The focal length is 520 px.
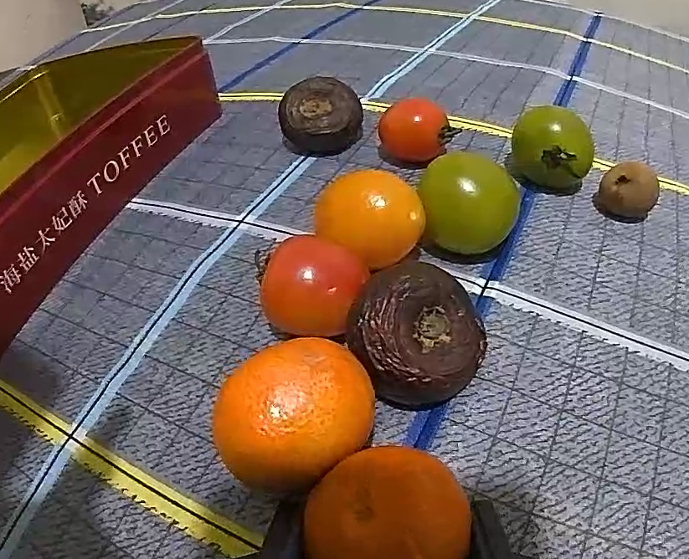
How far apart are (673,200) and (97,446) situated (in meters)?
0.256

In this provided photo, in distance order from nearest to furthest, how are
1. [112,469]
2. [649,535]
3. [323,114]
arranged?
[649,535] < [112,469] < [323,114]

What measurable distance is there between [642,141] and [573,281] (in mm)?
133

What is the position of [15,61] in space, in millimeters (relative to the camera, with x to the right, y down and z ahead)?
(-1141, -824, 1420)

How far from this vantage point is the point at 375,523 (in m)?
0.091

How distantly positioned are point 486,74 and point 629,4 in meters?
0.611

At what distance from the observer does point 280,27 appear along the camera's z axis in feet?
1.391

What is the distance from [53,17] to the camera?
1477 millimetres

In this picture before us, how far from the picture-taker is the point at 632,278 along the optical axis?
0.172 metres

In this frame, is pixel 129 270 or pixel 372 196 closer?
pixel 372 196

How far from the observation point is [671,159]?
225 millimetres

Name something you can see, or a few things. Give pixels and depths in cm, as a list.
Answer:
- orange tomato [368, 217]: 16.3 cm
- red tomato [311, 285]: 14.8 cm
- small brown fruit [628, 189]: 18.4 cm
- dark wrinkled fruit [416, 331]: 13.2 cm

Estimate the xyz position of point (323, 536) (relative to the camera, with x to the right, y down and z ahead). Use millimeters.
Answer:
(-5, 51, 94)

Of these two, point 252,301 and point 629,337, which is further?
point 252,301

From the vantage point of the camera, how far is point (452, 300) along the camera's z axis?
143 mm

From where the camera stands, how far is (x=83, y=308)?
191mm

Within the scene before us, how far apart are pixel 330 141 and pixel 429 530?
0.188m

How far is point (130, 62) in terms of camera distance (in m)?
0.301
